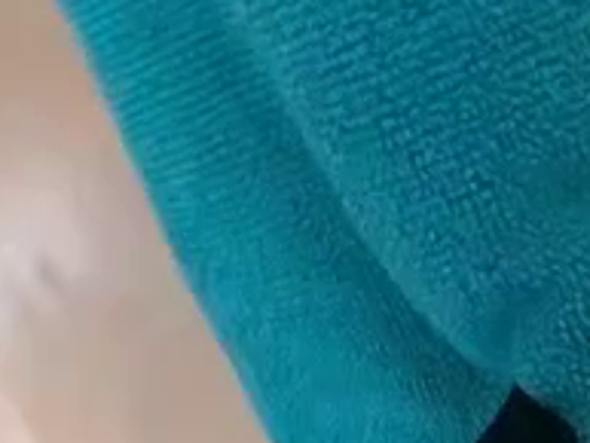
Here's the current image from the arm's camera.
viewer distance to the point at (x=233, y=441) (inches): 6
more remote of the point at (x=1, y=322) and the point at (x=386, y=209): point at (x=1, y=322)
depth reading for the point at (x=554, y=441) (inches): 3
